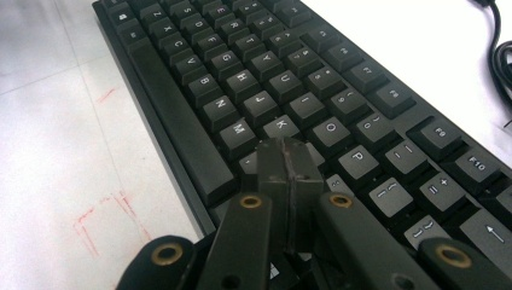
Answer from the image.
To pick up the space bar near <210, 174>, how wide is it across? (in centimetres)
1.7 centimetres.
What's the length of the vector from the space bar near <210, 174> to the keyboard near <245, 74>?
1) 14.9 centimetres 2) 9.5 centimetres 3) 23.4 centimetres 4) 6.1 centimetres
4)
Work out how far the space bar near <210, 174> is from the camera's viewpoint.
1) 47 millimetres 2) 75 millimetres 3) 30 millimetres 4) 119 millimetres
4)
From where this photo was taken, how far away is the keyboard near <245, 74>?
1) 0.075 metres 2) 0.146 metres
2)
